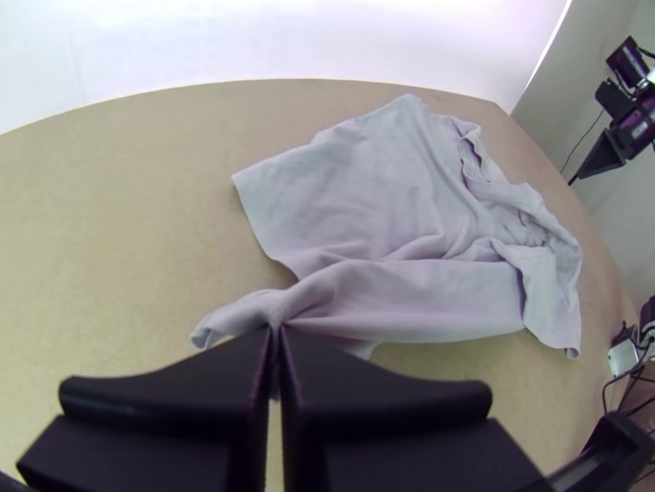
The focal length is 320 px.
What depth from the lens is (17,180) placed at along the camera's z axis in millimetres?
235

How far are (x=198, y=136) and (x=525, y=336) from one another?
1.501 feet

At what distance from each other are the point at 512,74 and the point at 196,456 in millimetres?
1114

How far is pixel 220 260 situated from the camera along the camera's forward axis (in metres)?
0.264

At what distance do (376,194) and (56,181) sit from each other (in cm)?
36.3

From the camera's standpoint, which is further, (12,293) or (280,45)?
(280,45)

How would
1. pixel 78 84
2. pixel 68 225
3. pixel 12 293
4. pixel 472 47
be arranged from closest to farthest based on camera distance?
pixel 12 293 < pixel 68 225 < pixel 78 84 < pixel 472 47

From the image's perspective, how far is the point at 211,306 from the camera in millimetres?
238

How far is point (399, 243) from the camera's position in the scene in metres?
0.307

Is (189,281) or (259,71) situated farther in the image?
(259,71)

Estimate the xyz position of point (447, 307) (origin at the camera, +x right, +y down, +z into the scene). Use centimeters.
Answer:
(10.5, 5.2, 25.6)

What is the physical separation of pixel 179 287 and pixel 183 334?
42mm

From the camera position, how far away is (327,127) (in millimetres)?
420

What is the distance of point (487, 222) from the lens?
35.6 cm

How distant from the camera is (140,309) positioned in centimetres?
21.8

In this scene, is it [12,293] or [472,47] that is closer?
[12,293]

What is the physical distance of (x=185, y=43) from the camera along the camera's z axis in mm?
365

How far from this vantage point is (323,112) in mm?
440

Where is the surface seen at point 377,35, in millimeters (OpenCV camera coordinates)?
(112, -402, 502)

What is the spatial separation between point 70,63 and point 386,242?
0.491 m

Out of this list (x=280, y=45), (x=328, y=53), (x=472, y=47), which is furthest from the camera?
(x=472, y=47)

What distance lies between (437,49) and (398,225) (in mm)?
531

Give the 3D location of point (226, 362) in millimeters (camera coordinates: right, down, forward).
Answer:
(-22, 26, 65)
